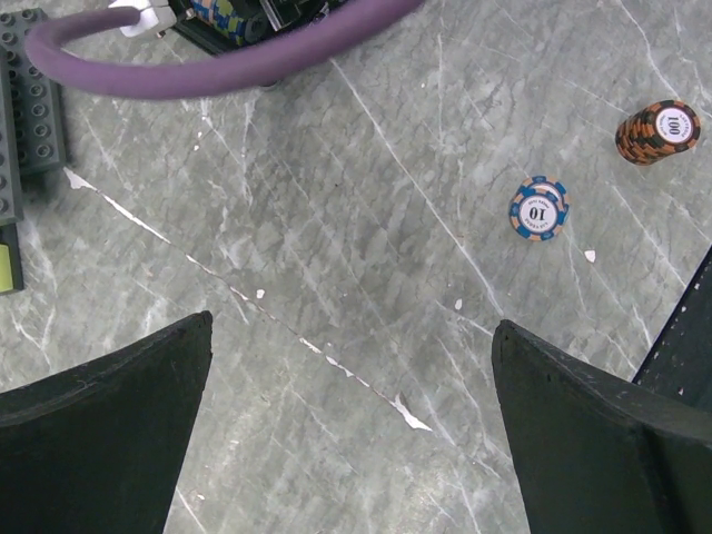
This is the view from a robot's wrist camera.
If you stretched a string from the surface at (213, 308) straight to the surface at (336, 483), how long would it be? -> Approximately 14.9 centimetres.
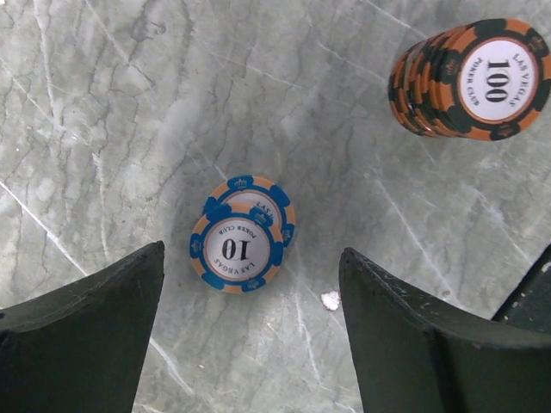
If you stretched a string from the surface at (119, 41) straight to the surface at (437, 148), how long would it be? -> Approximately 13.8 centimetres.
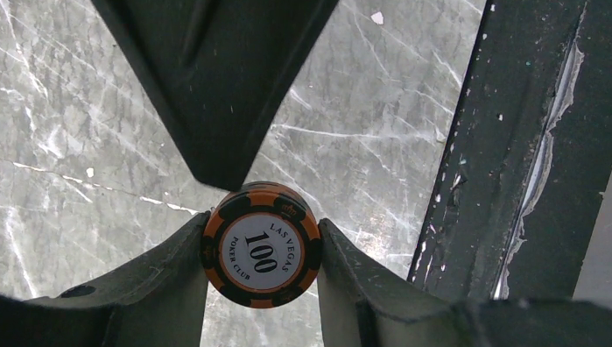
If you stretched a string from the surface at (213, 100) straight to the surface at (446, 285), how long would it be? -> Approximately 26.1 centimetres.
